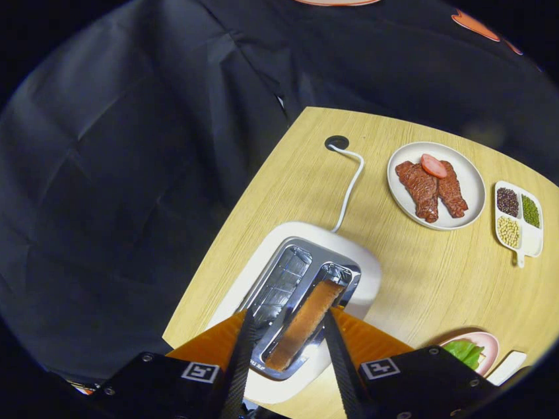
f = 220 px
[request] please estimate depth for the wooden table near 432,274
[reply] 27.5 cm.
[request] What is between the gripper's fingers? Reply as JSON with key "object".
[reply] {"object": "slice of bread"}
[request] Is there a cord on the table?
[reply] Yes, a white one.
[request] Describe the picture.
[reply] A gripper with orange and black fingers reaches over a slice of bread in a white toaster on a wooden table, with a plate of meat, a divided dish and a pink plate of greens nearby.
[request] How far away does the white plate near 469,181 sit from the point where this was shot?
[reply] 31.1 cm.
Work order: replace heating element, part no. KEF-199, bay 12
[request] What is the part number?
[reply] The part number is KEF-199.
